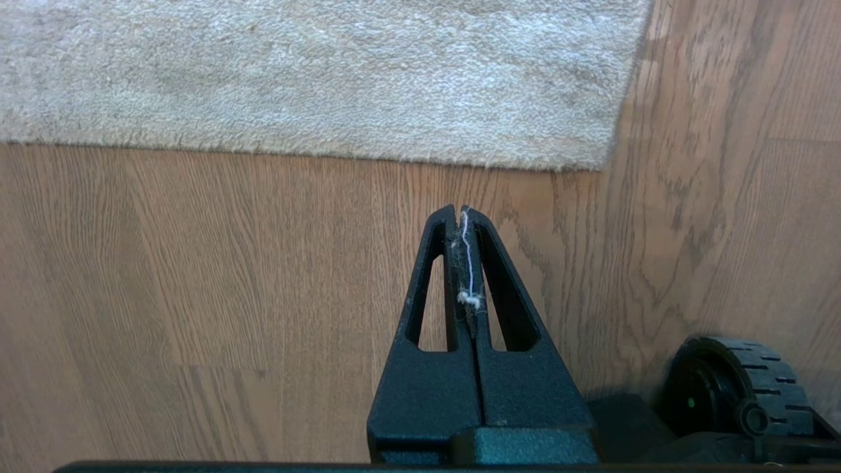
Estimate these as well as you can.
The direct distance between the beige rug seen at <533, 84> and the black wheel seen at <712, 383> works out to 0.354 m.
